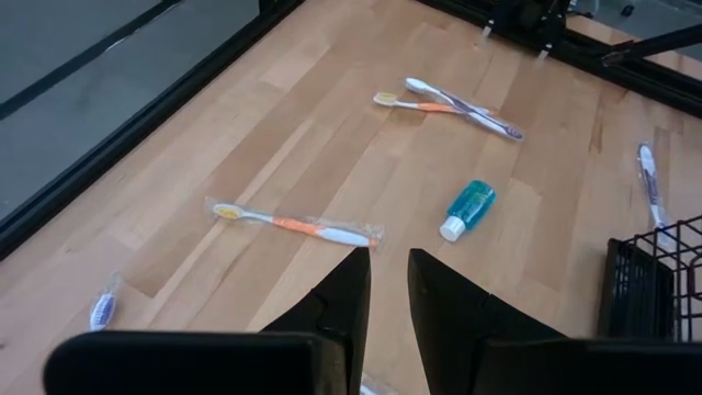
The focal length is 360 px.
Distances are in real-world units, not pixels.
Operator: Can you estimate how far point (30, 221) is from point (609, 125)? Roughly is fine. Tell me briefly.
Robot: Straight line: 79 centimetres.
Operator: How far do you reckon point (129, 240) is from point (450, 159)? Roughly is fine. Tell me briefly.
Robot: Around 40 centimetres.
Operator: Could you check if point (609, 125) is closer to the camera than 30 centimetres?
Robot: No
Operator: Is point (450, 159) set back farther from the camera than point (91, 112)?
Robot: No
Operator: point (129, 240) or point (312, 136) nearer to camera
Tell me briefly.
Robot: It looks like point (129, 240) is nearer.
